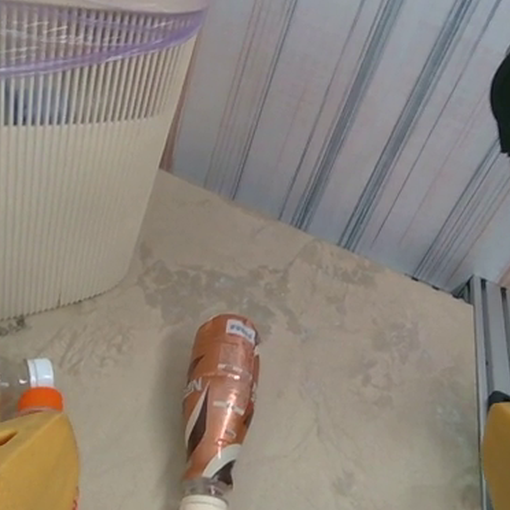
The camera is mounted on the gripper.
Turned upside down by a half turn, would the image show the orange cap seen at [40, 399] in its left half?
no
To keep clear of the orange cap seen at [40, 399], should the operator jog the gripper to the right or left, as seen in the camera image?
right
